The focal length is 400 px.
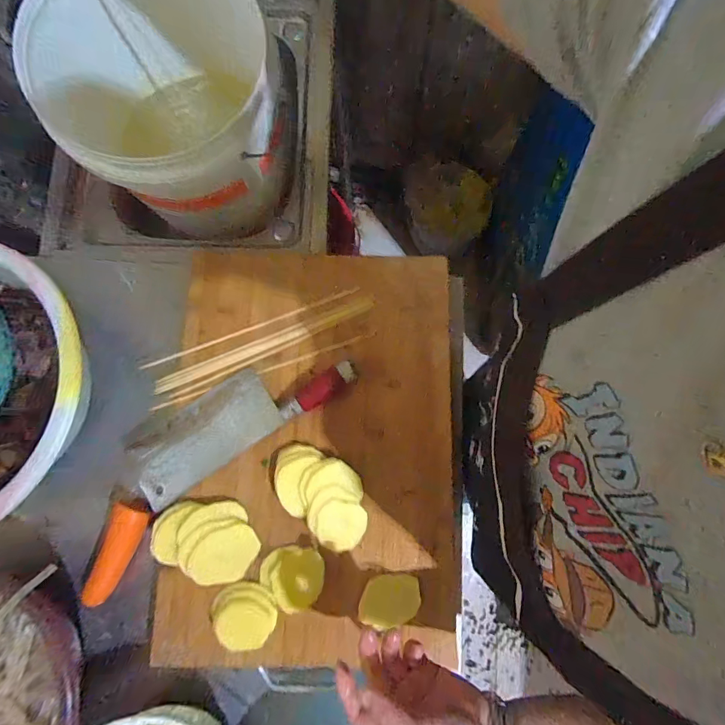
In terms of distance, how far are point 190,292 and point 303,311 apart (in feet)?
0.510

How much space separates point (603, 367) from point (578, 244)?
0.065 metres

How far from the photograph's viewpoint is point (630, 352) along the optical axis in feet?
0.619

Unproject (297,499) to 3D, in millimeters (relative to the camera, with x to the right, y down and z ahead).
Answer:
(-77, 165, 490)

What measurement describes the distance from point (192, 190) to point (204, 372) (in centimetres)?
25.6

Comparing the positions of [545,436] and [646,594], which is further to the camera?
[545,436]

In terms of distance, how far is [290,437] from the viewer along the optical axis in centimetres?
51.3

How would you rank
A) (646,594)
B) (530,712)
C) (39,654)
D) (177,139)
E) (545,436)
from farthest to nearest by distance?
(177,139), (39,654), (530,712), (545,436), (646,594)

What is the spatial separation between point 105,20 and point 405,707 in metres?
0.907

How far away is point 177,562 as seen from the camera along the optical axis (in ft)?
1.569

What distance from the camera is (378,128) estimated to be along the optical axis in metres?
0.970

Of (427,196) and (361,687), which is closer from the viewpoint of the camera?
(361,687)

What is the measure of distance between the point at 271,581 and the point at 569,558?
388 mm

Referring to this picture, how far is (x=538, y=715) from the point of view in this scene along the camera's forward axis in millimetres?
340

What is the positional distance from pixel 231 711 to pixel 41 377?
48.3 centimetres

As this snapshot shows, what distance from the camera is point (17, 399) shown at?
1.644ft

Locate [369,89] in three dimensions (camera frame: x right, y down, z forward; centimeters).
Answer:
(1.8, -61.1, 89.0)

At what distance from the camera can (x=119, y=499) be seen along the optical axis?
1.813 ft

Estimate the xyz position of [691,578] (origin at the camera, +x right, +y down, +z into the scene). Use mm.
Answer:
(150, 98, 180)

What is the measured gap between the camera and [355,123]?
3.143 feet

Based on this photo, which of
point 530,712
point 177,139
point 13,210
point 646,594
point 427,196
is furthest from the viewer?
point 427,196

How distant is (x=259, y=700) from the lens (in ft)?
1.762

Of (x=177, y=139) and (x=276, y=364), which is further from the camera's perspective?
(x=177, y=139)
